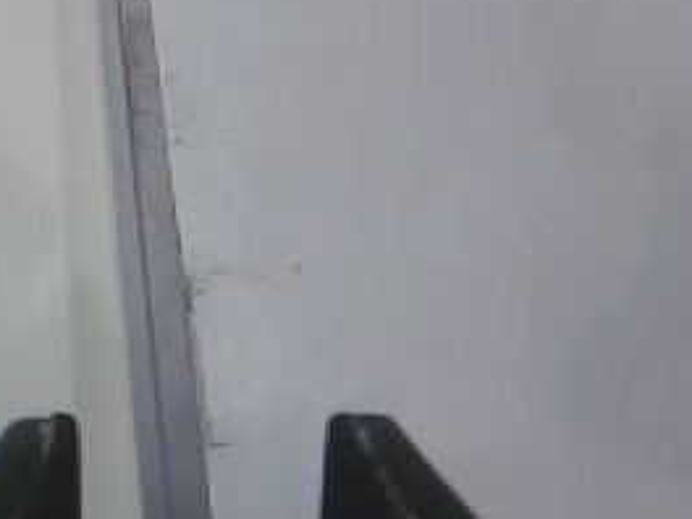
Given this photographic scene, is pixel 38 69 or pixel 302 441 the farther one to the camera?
pixel 38 69

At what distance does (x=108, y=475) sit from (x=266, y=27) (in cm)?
16.7

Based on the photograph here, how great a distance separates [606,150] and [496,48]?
0.167 feet

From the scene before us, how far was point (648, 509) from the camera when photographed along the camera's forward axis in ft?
1.119

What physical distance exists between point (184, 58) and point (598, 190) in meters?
0.136

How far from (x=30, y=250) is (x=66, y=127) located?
0.159 feet

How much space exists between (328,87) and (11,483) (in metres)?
0.323

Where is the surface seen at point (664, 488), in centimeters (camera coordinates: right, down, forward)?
(7.9, 5.7, 34.5)

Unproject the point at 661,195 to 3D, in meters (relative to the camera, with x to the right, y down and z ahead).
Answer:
(0.093, -0.020, 0.400)

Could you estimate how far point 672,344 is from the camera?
37.0 cm

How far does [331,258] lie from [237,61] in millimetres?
82

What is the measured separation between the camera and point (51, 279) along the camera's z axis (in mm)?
368

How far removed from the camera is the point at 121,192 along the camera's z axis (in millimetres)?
386

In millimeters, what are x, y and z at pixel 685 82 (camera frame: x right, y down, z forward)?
(107, -57, 427)

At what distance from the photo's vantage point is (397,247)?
1.249ft

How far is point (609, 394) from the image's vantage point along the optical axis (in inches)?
14.15

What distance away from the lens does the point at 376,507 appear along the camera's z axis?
0.100 meters

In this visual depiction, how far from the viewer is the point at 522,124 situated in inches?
16.21

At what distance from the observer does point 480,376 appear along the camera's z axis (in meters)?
0.359
